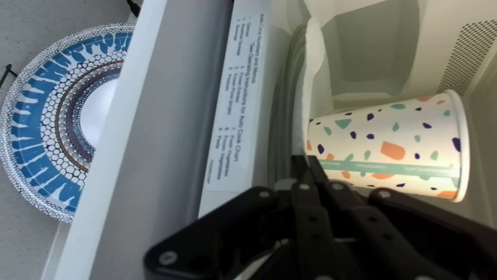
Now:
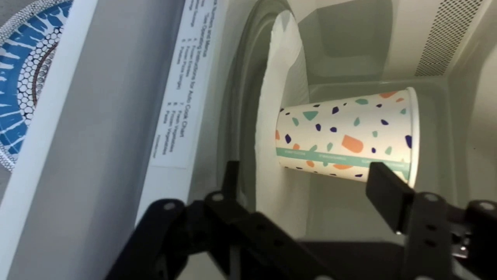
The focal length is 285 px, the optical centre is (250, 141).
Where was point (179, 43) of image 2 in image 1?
[226, 71]
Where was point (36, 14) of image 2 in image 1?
[61, 51]
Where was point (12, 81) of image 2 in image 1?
[36, 114]
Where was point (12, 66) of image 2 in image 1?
[36, 100]
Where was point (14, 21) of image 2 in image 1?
[41, 58]
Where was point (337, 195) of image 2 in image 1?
hidden
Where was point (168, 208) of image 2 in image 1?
on the gripper
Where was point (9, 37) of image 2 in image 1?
[35, 73]
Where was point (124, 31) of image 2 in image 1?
[178, 61]
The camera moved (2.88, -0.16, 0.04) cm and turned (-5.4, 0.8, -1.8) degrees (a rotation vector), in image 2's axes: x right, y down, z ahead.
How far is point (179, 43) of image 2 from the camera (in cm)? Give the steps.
In image 1: (226, 71)
Lens distortion: small
Corrected for the turn = (226, 71) rotated by (5.4, -0.8, 1.8) degrees = (224, 41)
Parallax in x = 224 - 179 = 45 px
Pixels from centre = 224 - 250 = -26 px
Depth = (focal length × move right - pixels from centre × move ahead) / parallax = (285 × 2.88 - (-26) × 0.04) / 45 = (820.8 - (-1.04)) / 45 = 821.84 / 45 = 18.3 cm
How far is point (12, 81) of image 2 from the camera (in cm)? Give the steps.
In image 1: (36, 114)
Lens distortion: small
Corrected for the turn = (36, 114) rotated by (5.4, -0.8, 1.8) degrees = (28, 79)
Parallax in x = 28 - 12 = 16 px
Pixels from centre = 28 - 250 = -222 px
Depth = (focal length × move right - pixels from centre × move ahead) / parallax = (285 × 2.88 - (-222) × 0.04) / 16 = (820.8 - (-8.88)) / 16 = 829.68 / 16 = 51.9 cm
